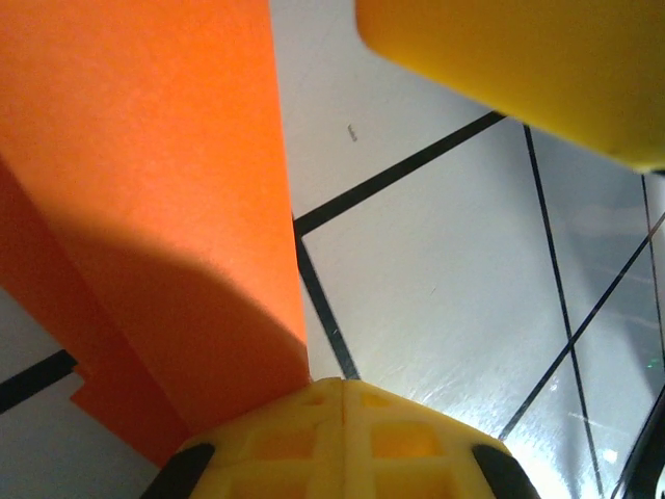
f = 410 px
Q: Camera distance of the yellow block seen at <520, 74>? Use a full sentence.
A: As far as I can tell, the yellow block seen at <520, 74> is 3.9 cm from the camera.
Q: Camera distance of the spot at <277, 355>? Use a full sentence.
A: As far as I can tell, the spot at <277, 355> is 8.0 cm from the camera.
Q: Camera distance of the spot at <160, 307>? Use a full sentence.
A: As far as I can tell, the spot at <160, 307> is 6.7 cm from the camera.
